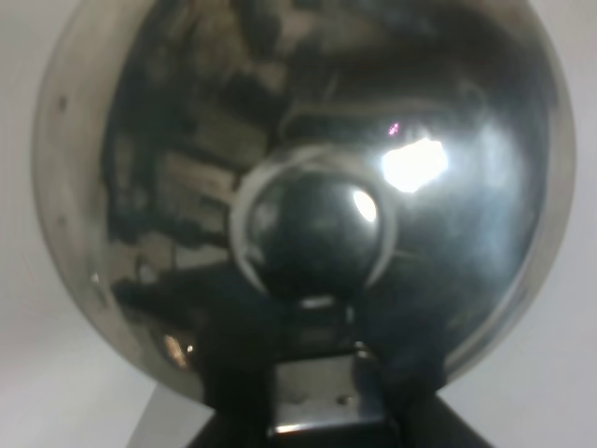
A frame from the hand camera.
What is the distance between the camera and point column 29, row 303?
[A] 21.4 cm [B] 14.0 cm
A
Compare the depth of point column 19, row 418 and point column 33, row 251. Which is farther?
[A] point column 33, row 251 [B] point column 19, row 418
B
Need the camera-distance difference: point column 48, row 411 minus point column 7, row 233.
[A] 32.1 cm [B] 15.3 cm [C] 7.3 cm [D] 3.5 cm
C
For this image, determine the depth of point column 7, row 358.
[A] 21.9 cm [B] 3.3 cm [C] 11.7 cm [D] 6.2 cm
A
Estimate the camera's range to point column 16, row 172.
[A] 17.9 cm [B] 36.7 cm
A
